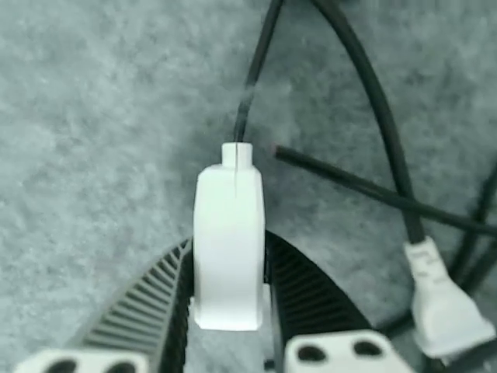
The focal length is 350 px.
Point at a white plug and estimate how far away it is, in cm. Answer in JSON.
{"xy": [228, 214], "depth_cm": 10.2}
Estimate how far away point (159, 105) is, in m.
0.121
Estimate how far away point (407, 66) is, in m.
0.116
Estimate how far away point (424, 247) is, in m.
0.121
